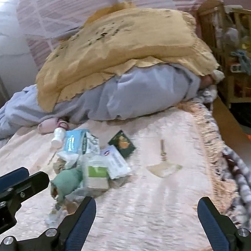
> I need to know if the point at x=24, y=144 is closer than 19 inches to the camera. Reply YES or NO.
NO.
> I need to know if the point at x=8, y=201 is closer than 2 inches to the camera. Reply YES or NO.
NO.
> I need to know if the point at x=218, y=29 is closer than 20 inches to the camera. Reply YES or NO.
NO.
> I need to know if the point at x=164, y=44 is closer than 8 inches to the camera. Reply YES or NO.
NO.
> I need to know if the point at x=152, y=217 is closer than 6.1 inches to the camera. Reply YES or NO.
NO.
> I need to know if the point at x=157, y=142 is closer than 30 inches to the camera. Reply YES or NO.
YES.
